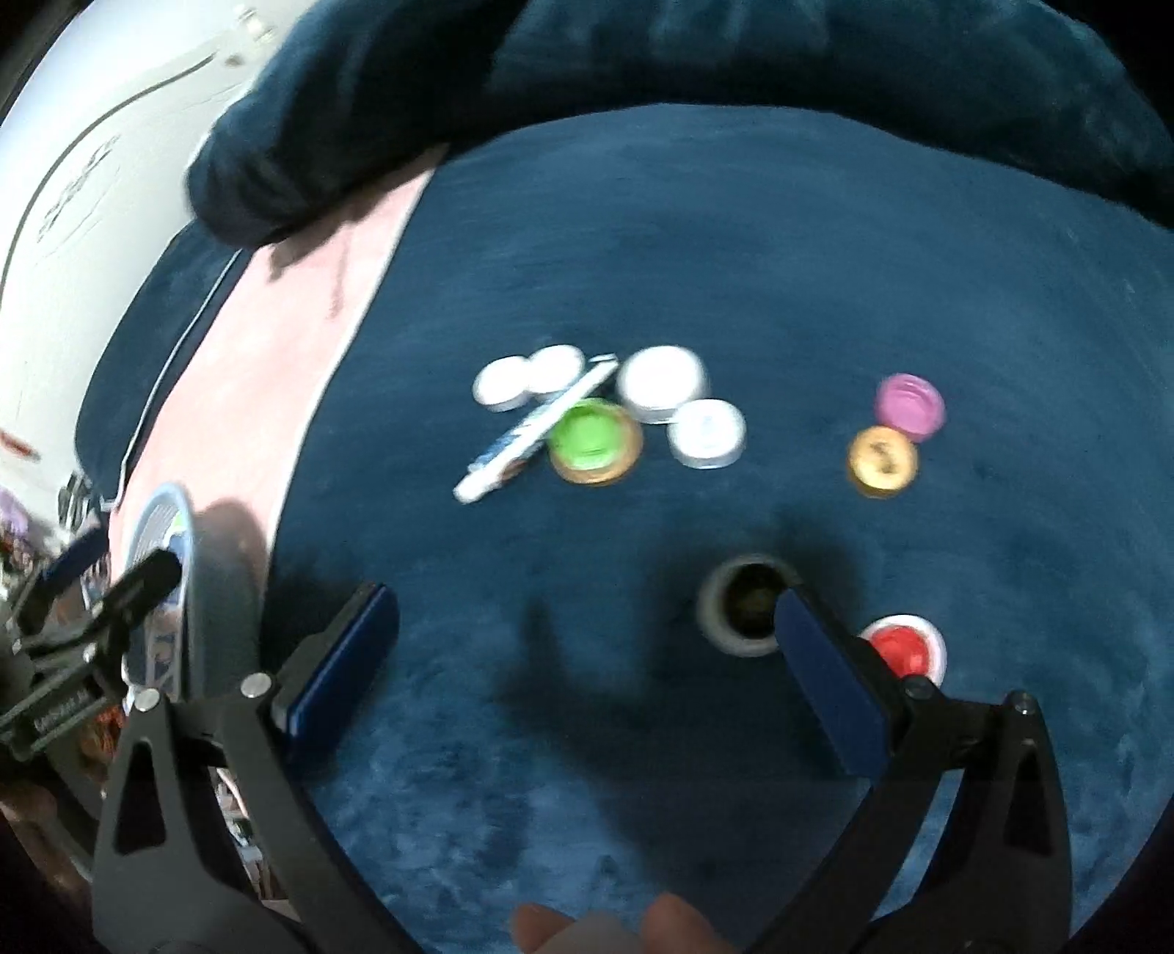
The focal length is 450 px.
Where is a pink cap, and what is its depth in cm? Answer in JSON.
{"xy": [910, 404], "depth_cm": 16.1}
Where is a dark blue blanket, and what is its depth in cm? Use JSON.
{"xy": [733, 221], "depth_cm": 24.4}
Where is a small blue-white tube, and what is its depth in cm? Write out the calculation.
Location: (536, 431)
Endpoints: (457, 500), (616, 358)
Apparent span = √((616 - 457)² + (500 - 358)²) = 213 px
Real span ≈ 11.0 cm
Depth = focal length × real span / apparent span = 450 × 11.0 / 213 = 23.2 cm
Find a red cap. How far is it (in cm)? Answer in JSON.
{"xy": [903, 649], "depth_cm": 12.9}
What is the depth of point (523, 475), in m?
0.232
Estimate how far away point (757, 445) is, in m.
0.193
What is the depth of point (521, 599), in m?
0.206
